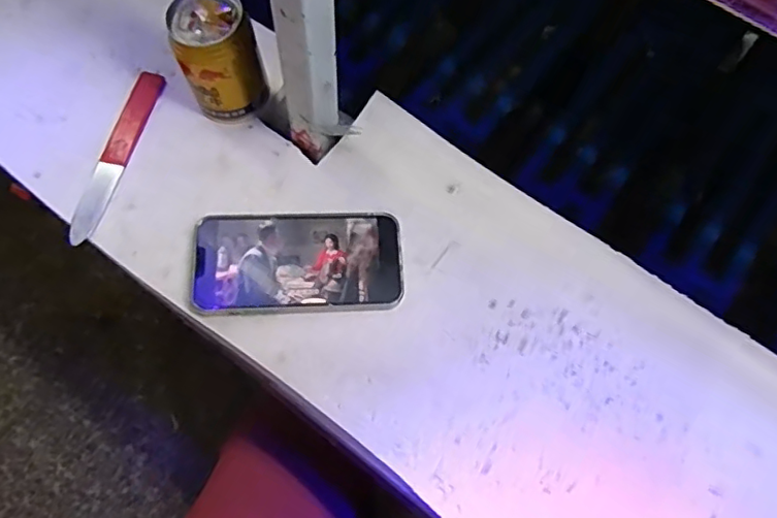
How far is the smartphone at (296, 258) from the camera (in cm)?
48.4
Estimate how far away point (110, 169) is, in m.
0.51
